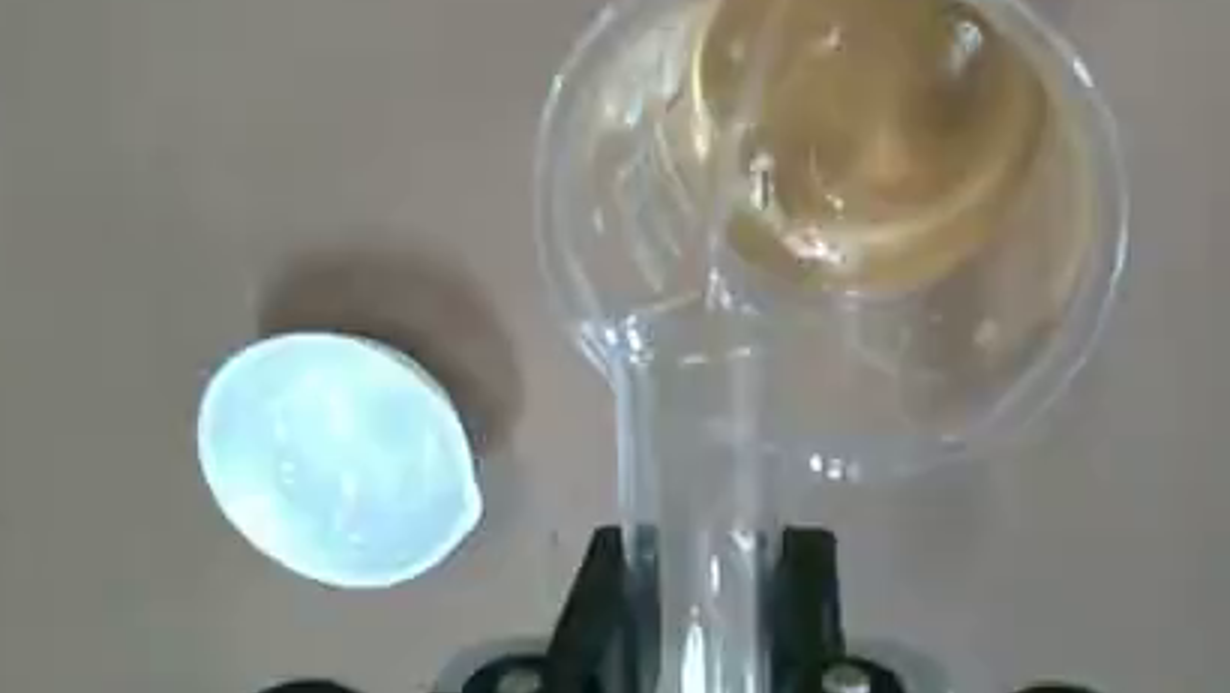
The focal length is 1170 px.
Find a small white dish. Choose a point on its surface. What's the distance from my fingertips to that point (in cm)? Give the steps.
Where the fingertips would meet: pixel (717, 589), depth ≈ 15.6 cm
Small white dish: pixel (337, 463), depth ≈ 27.2 cm
Ahead = object depth - fingertip depth = 27.2 - 15.6 = 11.6 cm
Right of the fingertips ≈ -9.5 cm
Down from the fingertips ≈ 0.8 cm
Distance = √(ahead² + right² + down²) = √(11.6² + (-9.5)² + 0.8²) = 15.0 cm
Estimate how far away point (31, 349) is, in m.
0.296
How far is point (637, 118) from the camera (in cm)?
19.9
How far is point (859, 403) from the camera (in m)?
0.260
